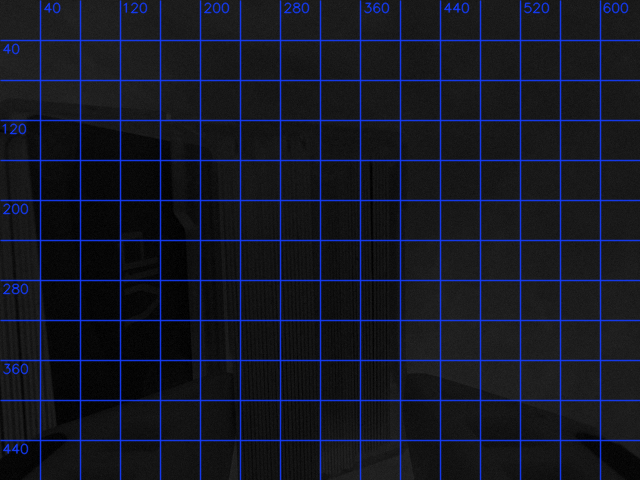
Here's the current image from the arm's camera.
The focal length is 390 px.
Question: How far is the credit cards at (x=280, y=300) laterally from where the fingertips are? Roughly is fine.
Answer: 1 centimetre to the left

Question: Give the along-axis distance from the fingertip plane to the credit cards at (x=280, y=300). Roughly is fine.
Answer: 1 centimetre

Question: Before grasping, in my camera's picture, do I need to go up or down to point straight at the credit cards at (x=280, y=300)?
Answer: up

